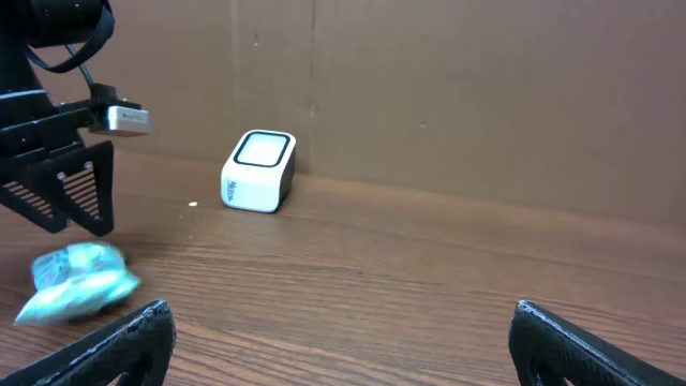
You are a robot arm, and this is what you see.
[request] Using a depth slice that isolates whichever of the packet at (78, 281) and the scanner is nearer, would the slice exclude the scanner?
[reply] Yes.
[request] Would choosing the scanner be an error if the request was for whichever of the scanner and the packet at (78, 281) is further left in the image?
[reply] Yes.
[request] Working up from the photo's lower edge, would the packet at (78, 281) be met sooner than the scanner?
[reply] Yes.
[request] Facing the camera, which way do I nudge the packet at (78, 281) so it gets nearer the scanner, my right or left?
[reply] Left.
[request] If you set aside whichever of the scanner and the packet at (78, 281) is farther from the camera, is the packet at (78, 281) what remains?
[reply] Yes.
